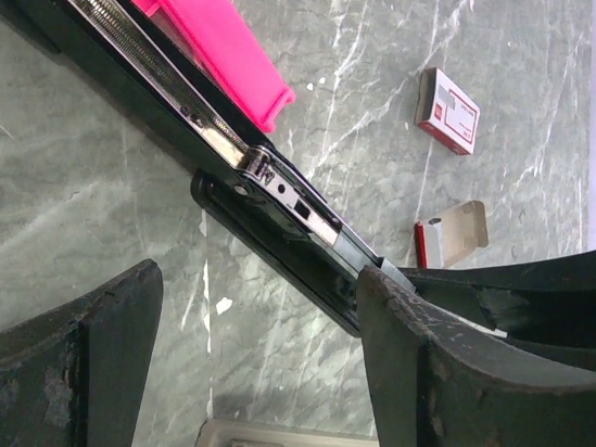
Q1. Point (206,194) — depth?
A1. 0.197 meters

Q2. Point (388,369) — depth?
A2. 0.108 meters

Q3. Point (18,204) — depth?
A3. 0.152 meters

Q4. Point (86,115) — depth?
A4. 0.166 meters

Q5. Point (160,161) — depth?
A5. 0.188 meters

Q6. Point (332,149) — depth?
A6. 0.262 meters

